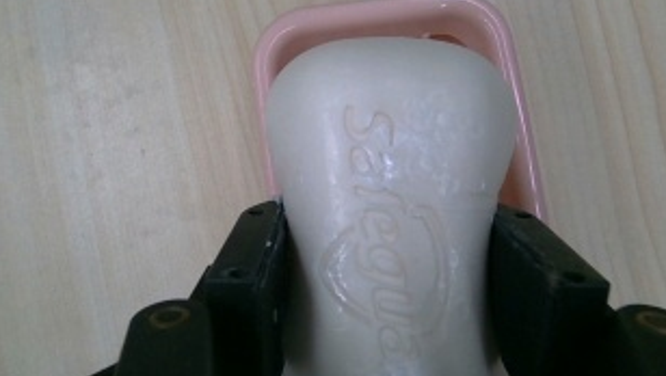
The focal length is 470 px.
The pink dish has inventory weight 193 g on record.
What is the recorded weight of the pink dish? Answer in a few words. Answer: 193 g
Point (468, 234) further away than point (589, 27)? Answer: no
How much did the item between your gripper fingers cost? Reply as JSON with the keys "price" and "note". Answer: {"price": null, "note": "The price can't be told from the photo."}
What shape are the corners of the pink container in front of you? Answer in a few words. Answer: Rounded
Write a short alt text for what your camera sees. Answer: Gripper around white soap in pink dish
